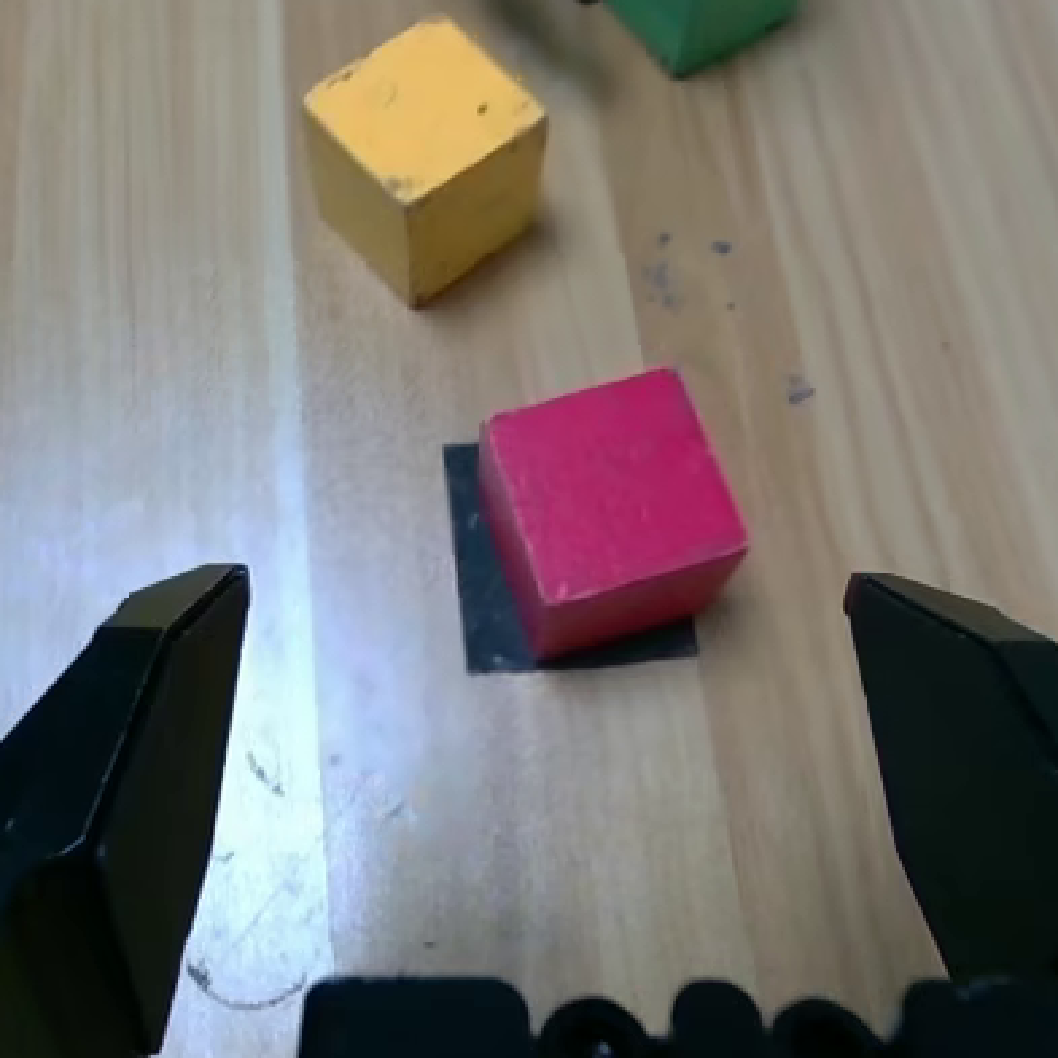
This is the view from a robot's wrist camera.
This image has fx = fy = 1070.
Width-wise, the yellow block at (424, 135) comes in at 0.051 m.
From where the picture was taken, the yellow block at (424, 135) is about 0.228 m away.
